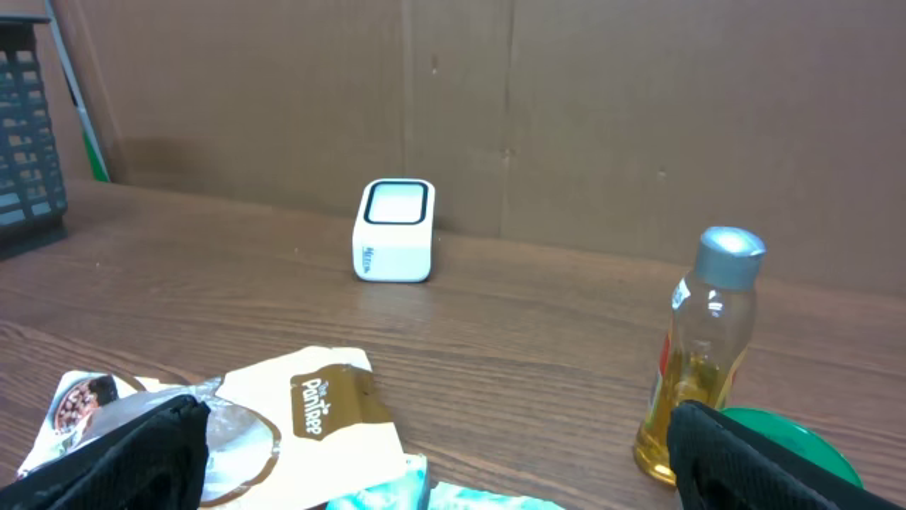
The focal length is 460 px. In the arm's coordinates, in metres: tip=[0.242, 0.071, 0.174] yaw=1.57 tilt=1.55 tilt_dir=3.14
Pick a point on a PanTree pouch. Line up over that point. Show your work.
PanTree pouch: pixel (303, 439)
Spot straight below the gripper: below the image
Error right in the image ≈ -0.091 m
Error up in the image ≈ 0.138 m
Image right, in the arm's axes = (cos(yaw), sin(yaw)) = (cos(1.57), sin(1.57)) = (0.001, 1.000)
Image up, in the arm's axes = (-sin(yaw), cos(yaw)) = (-1.000, 0.001)
Move = error right · image right + error up · image up = -0.091 · (0.001, 1.000) + 0.138 · (-1.000, 0.001) = (-0.138, -0.091) m
New position = tip + move = (0.242, 0.071) + (-0.138, -0.091) = (0.104, -0.020) m
Length of the move = √((-0.138)² + (-0.091)²) = 0.165 m
Lined up before moving (within 0.02 m)? 0.165 ≥ 0.02, so no
